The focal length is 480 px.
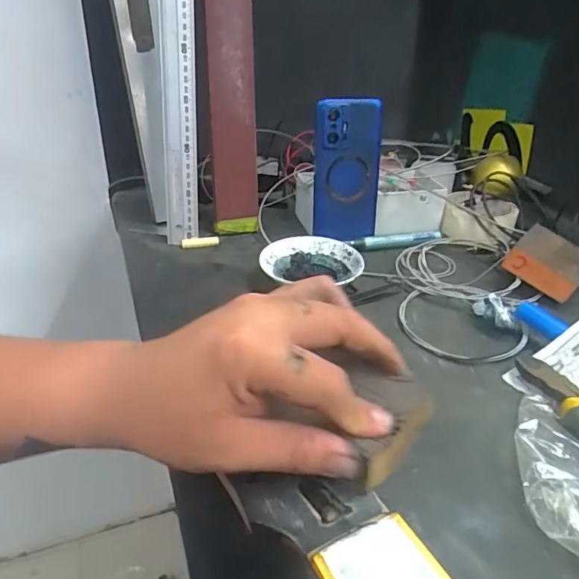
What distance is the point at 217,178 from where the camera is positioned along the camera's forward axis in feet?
1.993

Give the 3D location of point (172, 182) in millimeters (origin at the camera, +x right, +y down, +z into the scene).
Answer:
(-133, -122, 553)

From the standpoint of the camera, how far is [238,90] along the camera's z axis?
54.0cm

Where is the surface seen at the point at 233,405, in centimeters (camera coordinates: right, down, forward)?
(-2.6, 5.4, 22.5)

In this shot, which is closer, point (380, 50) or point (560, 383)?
point (560, 383)

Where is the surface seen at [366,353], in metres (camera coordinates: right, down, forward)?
(0.042, 0.035, 0.261)

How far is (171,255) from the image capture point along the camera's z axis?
0.559 meters

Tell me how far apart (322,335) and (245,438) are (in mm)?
64

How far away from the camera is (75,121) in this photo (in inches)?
25.83

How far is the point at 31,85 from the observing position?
0.616 meters

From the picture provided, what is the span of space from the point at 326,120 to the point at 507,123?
39.0cm

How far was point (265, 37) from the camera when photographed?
77.8 centimetres

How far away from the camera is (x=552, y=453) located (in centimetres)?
32.5

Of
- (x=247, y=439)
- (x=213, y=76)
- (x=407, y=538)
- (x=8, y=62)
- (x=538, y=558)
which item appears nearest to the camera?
(x=407, y=538)

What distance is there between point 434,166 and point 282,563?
21.10 inches

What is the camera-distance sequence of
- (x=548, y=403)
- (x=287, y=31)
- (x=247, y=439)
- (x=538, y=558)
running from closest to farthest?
1. (x=247, y=439)
2. (x=538, y=558)
3. (x=548, y=403)
4. (x=287, y=31)

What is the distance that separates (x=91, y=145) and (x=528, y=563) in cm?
68.3

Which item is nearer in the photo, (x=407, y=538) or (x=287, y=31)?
(x=407, y=538)

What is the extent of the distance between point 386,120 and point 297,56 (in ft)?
0.614

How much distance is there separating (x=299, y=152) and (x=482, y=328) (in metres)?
0.410

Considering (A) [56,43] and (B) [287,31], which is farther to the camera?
(B) [287,31]

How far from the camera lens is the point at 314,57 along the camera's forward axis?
821mm

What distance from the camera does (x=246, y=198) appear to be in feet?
2.080
